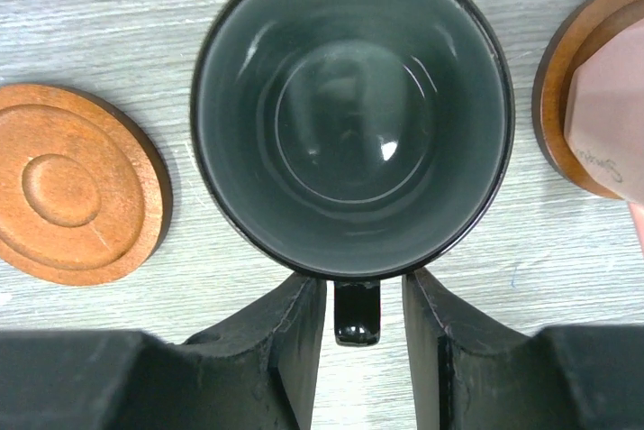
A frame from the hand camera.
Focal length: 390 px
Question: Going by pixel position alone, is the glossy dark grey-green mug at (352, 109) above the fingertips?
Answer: Yes.

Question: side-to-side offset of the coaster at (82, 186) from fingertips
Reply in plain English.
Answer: Maybe 6.0 inches left.

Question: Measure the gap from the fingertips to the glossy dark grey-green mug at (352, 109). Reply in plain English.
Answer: The gap is 2.3 inches.

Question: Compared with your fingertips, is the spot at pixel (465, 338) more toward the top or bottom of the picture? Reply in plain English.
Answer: The spot at pixel (465, 338) is nearer the bottom of the picture than the fingertips.

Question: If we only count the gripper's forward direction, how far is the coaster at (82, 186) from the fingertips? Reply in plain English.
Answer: Looks like 2.5 inches.

